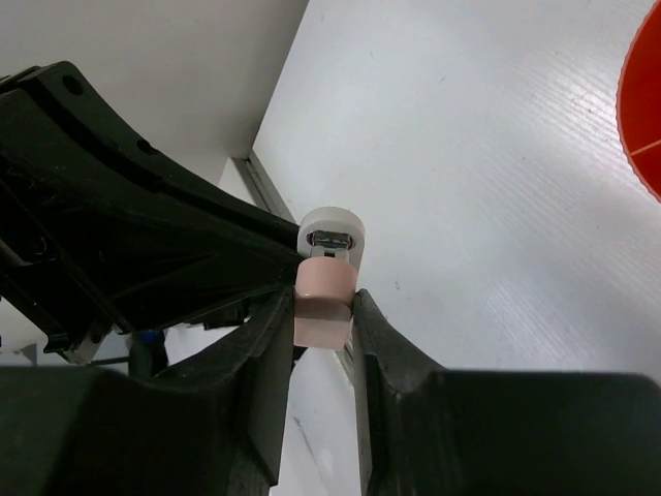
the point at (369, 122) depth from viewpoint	472 millimetres
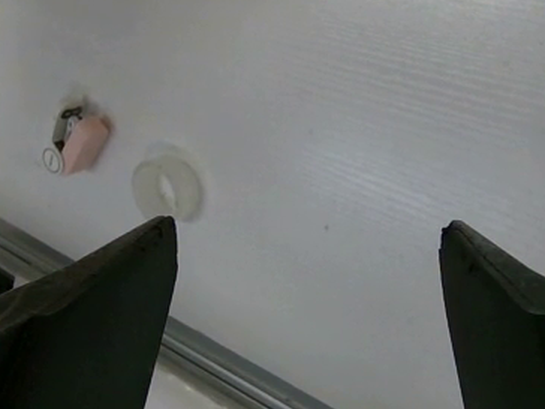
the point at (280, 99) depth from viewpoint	367 millimetres
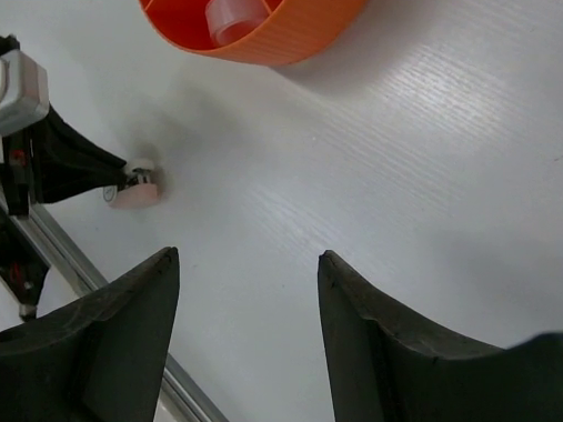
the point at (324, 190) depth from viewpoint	328 millimetres
